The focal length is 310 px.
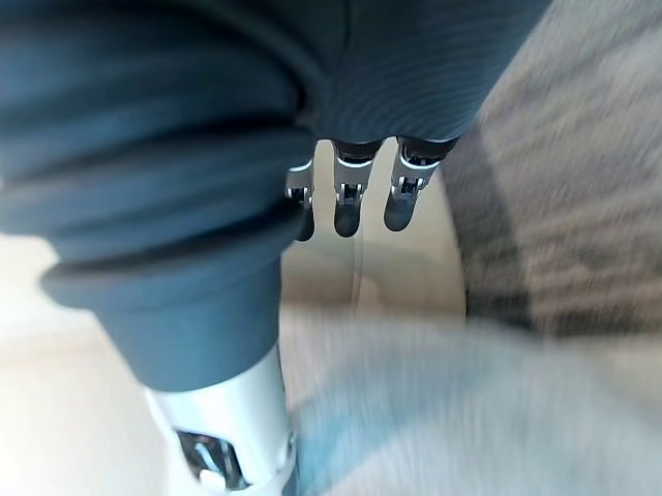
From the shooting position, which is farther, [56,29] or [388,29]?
[388,29]

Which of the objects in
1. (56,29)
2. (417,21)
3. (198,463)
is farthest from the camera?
(198,463)

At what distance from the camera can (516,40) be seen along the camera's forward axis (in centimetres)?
6.5

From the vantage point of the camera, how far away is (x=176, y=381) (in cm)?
6.7

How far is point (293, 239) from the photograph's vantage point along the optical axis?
6.9 centimetres

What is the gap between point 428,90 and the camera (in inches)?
2.85

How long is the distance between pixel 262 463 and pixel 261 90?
0.295 ft

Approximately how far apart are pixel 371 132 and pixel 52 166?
7.0cm

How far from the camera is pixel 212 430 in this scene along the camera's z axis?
0.244ft

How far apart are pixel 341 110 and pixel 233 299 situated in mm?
52

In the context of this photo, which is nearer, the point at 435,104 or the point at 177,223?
the point at 177,223

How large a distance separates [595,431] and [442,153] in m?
0.115

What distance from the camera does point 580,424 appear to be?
109 millimetres

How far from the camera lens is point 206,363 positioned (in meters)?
0.066

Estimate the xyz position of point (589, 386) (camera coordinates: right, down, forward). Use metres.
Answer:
(0.100, 0.047, 0.117)

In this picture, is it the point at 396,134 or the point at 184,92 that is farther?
the point at 396,134

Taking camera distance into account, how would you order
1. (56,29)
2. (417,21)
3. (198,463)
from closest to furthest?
1. (56,29)
2. (417,21)
3. (198,463)

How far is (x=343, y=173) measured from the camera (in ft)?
0.492

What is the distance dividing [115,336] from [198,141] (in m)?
0.041

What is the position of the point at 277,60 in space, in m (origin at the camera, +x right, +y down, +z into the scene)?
(-0.008, -0.033, 0.051)

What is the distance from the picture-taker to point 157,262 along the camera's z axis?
5.2 cm

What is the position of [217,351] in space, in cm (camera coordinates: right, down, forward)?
(-2.2, 1.9, 6.6)

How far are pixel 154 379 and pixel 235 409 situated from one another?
20 millimetres
